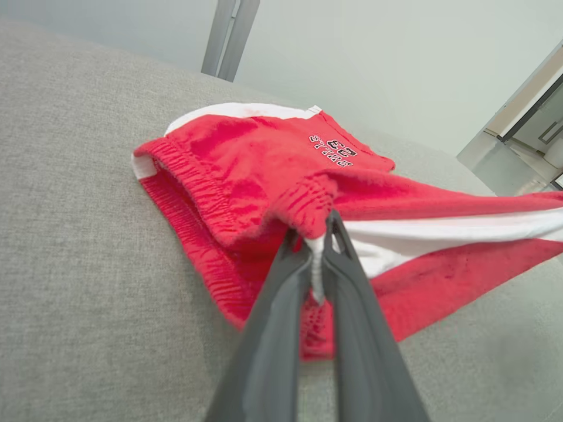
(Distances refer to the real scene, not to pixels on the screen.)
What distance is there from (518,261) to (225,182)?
0.224 m

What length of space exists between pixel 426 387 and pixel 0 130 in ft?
1.096

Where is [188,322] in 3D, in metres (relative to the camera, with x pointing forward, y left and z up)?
(0.159, 0.049, -0.060)

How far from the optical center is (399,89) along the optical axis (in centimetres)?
82.5

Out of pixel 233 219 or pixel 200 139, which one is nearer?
pixel 233 219

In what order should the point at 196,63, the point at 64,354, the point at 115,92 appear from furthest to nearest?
the point at 196,63 → the point at 115,92 → the point at 64,354

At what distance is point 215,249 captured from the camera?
0.572 feet

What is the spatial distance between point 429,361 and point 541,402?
0.152 meters

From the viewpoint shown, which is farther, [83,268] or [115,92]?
[115,92]

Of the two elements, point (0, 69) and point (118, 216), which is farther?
point (0, 69)

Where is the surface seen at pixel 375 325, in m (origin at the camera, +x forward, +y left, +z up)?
(0.061, -0.021, -0.025)

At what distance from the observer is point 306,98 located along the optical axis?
773 millimetres

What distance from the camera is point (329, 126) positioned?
1.300 feet

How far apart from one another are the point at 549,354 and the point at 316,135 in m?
0.368

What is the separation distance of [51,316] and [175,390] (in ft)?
0.215

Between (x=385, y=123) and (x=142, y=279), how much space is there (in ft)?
3.001

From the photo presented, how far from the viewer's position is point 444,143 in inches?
41.30

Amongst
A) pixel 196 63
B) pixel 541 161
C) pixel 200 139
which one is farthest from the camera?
pixel 541 161

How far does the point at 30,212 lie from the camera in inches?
6.33

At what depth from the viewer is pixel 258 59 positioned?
0.671 metres

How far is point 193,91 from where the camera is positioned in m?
0.325

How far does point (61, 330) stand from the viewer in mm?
135

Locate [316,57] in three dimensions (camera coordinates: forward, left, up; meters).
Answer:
(0.695, -0.089, 0.384)
